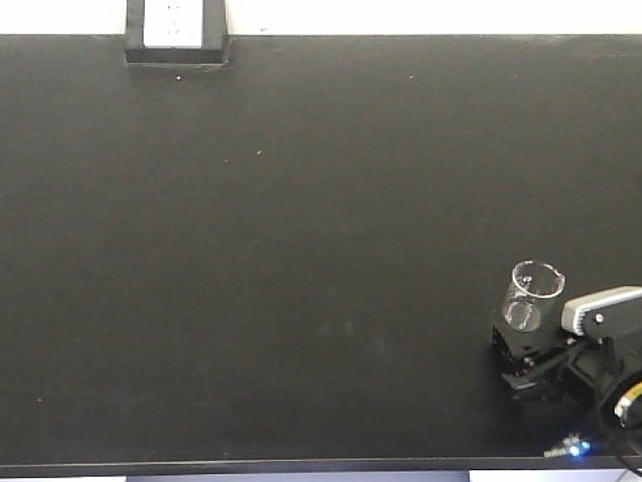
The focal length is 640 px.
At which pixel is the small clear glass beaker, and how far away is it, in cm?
(533, 282), 65.2 cm
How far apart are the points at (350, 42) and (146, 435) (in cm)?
74.7
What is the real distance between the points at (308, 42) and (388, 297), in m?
0.560
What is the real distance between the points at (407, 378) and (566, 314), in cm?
16.7
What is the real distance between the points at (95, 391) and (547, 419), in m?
0.421
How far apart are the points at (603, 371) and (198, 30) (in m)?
0.770
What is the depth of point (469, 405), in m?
0.599
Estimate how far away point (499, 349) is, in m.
0.622
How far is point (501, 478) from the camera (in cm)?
110.2
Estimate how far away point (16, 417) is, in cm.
58.8
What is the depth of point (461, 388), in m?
0.605
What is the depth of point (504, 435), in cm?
58.1
